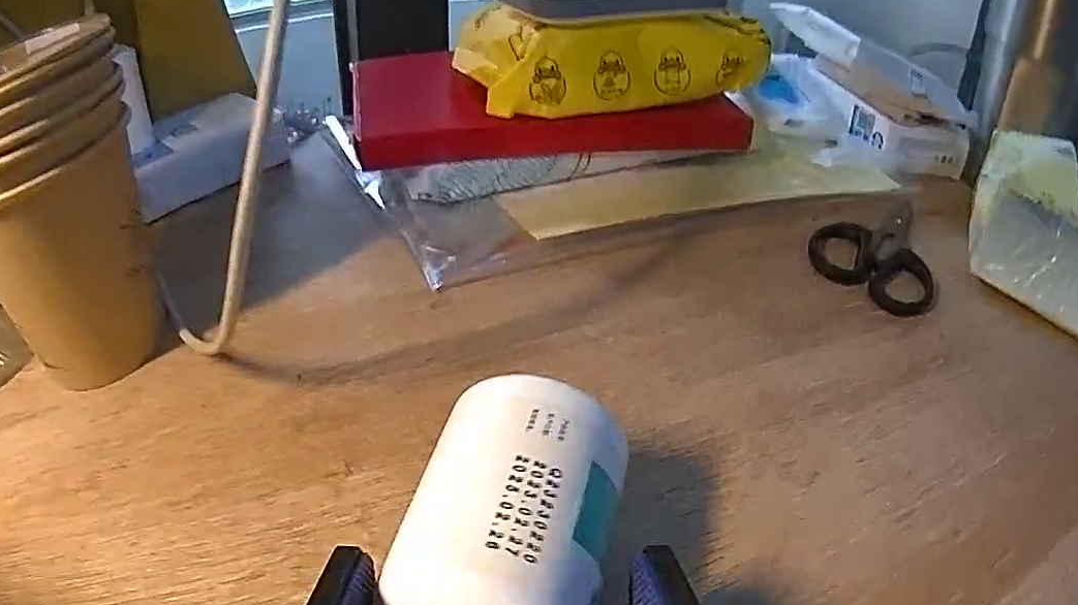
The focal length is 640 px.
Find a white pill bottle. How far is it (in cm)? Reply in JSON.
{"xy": [511, 532], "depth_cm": 11.1}
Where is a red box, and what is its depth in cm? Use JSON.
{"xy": [552, 126], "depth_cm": 24.7}
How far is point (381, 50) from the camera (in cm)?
38.8
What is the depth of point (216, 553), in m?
0.15
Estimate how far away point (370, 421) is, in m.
0.18
